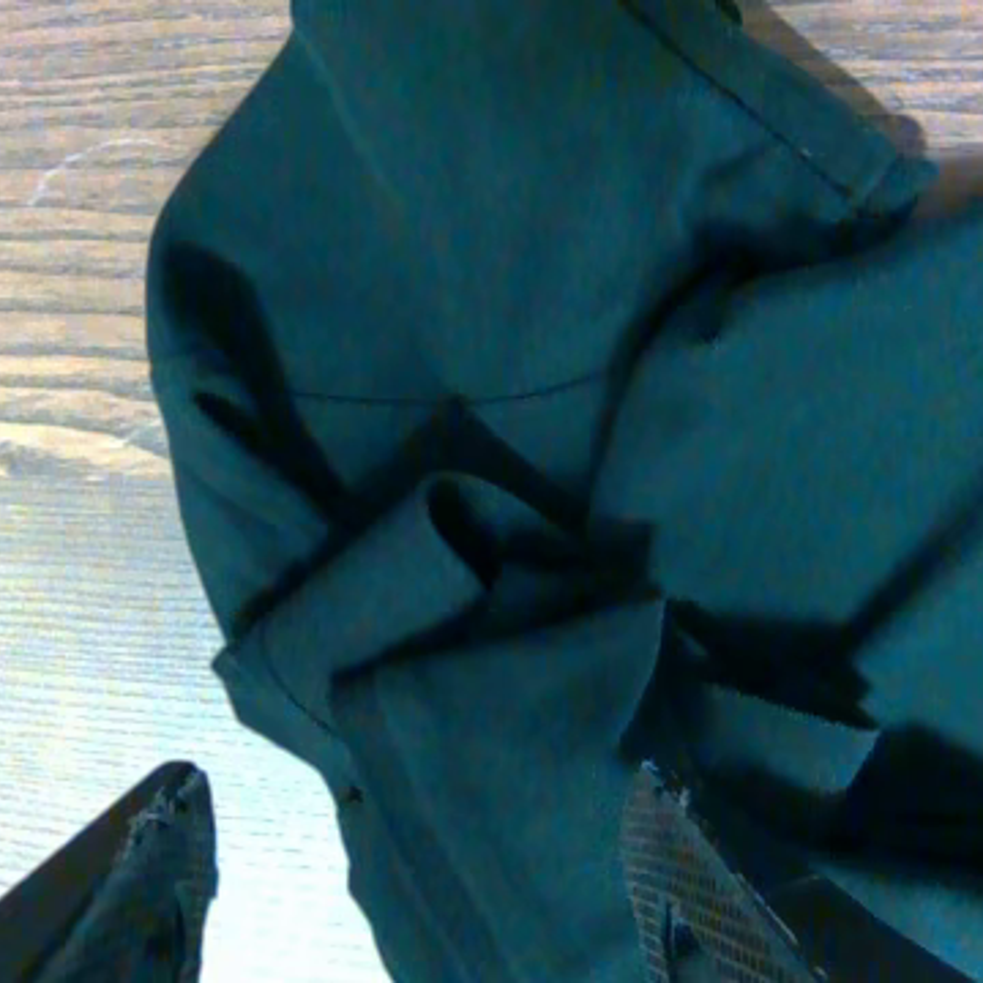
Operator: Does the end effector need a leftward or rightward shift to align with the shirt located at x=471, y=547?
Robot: Right.
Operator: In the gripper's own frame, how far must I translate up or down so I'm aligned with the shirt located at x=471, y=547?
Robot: 1.6 in down.
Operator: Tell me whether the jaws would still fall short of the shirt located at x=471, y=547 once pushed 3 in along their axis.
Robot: Yes.
